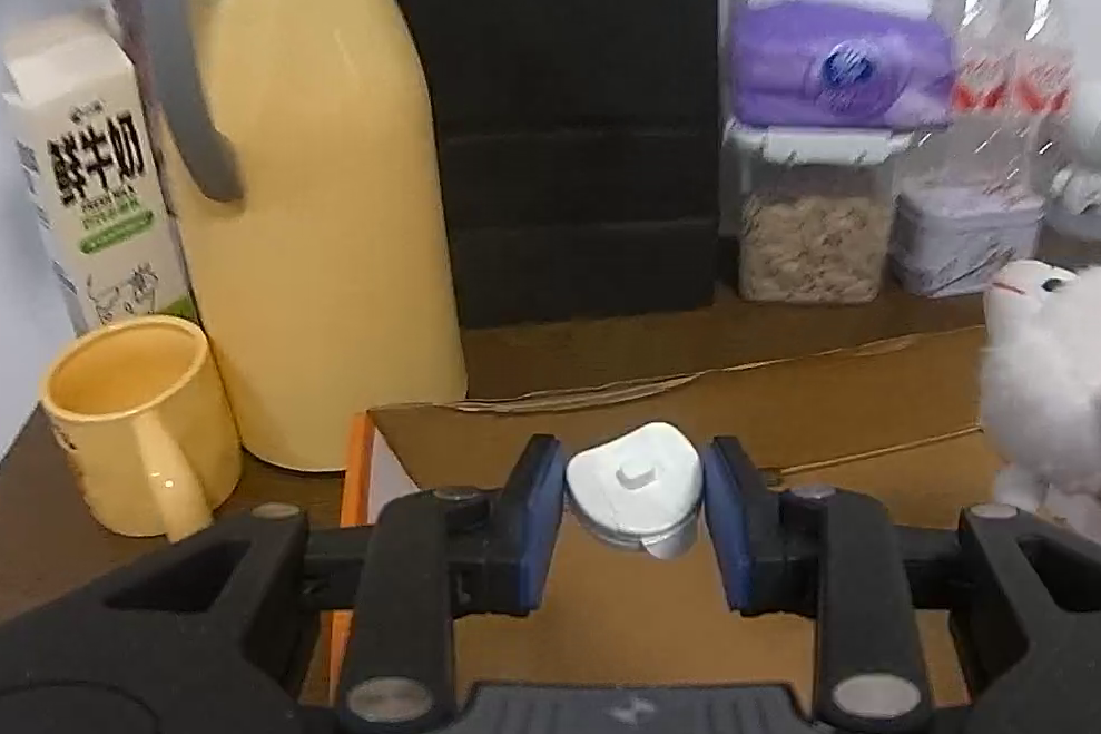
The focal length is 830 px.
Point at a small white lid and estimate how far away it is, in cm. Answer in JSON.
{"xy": [775, 144], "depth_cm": 48.8}
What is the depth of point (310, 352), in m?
0.372
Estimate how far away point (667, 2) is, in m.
0.469
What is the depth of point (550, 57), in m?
0.480
